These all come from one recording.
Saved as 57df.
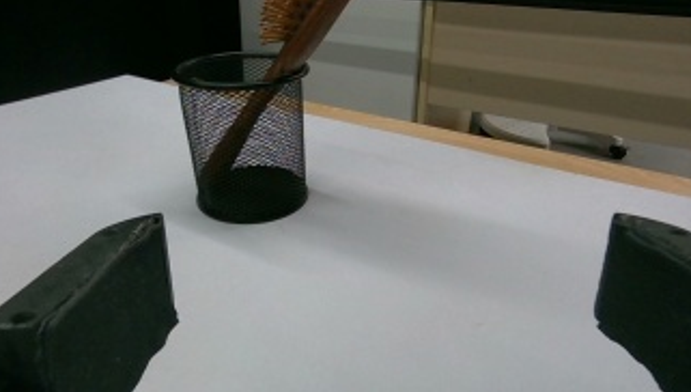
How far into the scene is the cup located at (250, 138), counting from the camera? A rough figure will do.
It's about 30 cm away.
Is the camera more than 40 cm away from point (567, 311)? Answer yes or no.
No
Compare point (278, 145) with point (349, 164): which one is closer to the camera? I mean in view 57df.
point (278, 145)
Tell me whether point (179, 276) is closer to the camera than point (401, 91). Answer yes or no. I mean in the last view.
Yes
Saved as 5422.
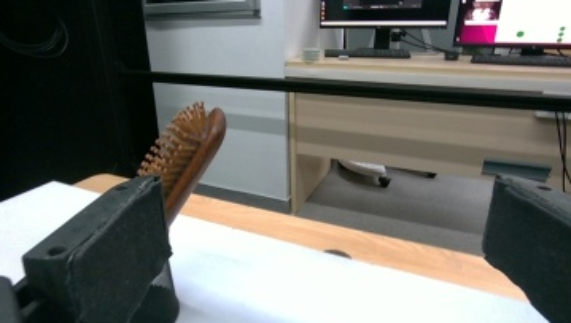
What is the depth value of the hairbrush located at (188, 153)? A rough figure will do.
Somewhere near 26 cm.
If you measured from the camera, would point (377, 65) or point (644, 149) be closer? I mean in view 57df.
That's point (377, 65).
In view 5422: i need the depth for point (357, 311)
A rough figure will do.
That's 35 cm.
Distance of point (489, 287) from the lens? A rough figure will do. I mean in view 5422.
Roughly 41 cm.
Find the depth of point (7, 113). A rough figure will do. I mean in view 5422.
129 cm from the camera.
